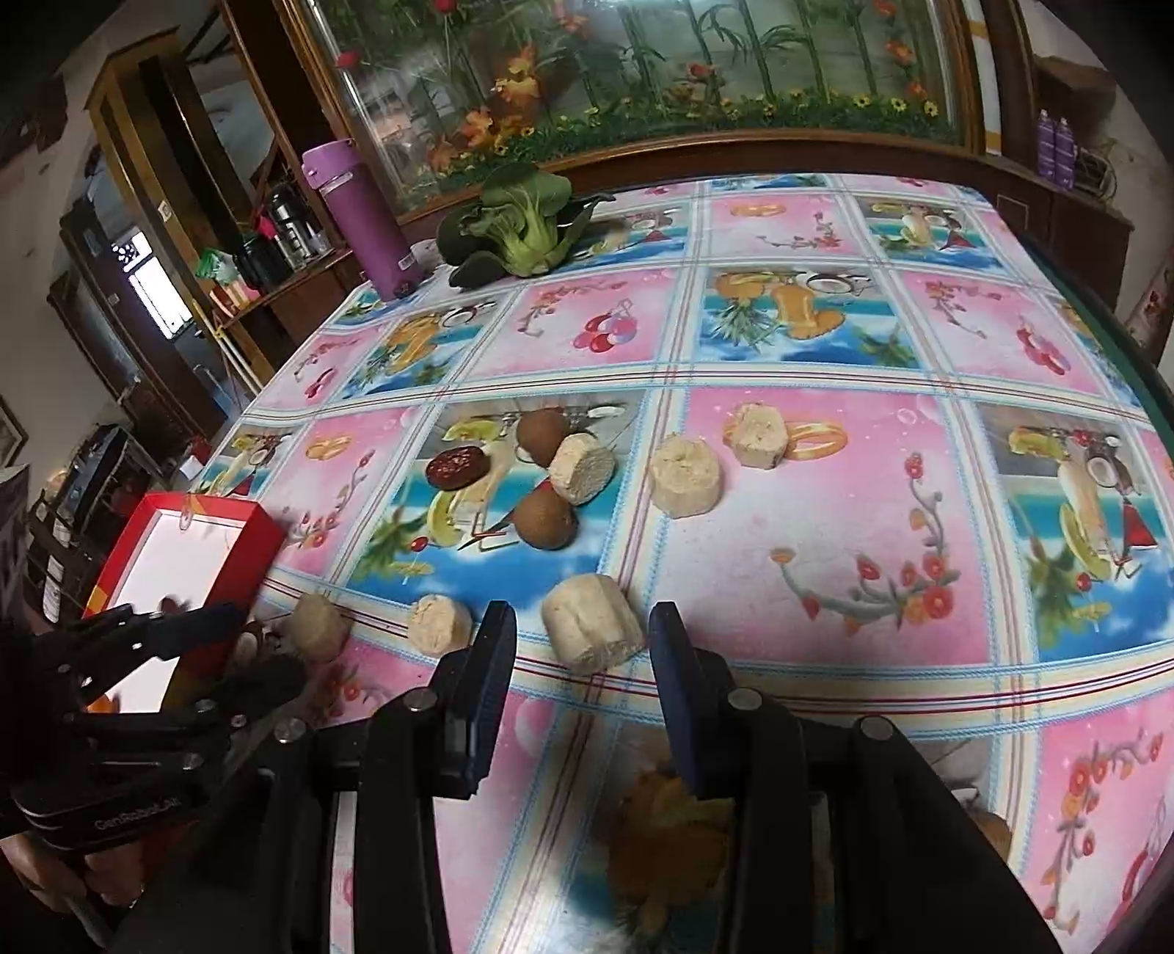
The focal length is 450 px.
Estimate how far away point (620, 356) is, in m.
0.242
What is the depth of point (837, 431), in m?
0.169
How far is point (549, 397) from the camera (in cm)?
23.5
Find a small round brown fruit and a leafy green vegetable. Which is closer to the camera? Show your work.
Small round brown fruit: pixel (544, 518), depth ≈ 16.3 cm
Leafy green vegetable: pixel (523, 227), depth ≈ 32.5 cm
Comparison: 16.3 < 32.5
Closer to the camera: small round brown fruit
